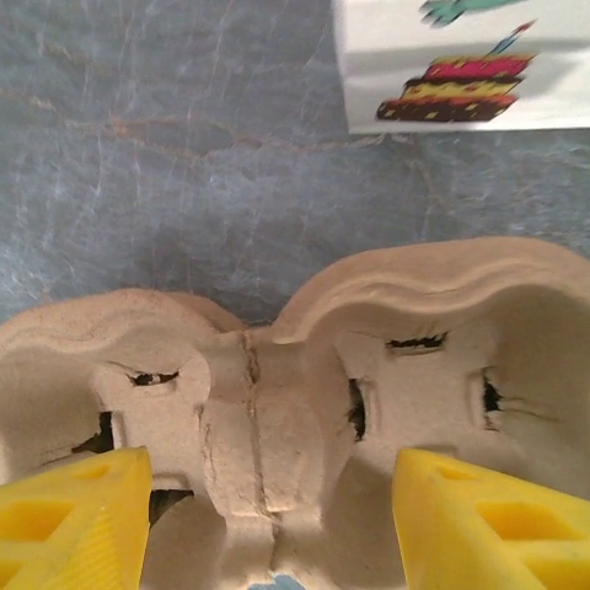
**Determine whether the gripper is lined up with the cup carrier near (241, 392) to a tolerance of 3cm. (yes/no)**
yes

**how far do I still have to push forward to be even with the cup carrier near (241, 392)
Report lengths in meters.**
Approx. 0.042m.

